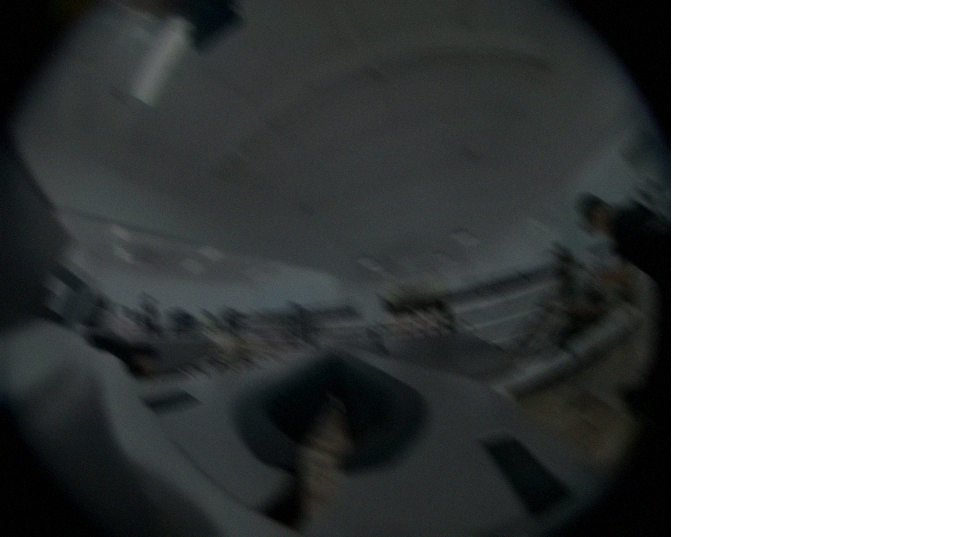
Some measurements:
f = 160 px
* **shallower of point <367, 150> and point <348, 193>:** Point <367, 150>.
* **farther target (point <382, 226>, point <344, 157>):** Point <382, 226>.
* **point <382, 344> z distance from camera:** 1.06 m.
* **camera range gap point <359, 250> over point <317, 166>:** 3.18 m.
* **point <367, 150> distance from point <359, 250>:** 3.68 m.
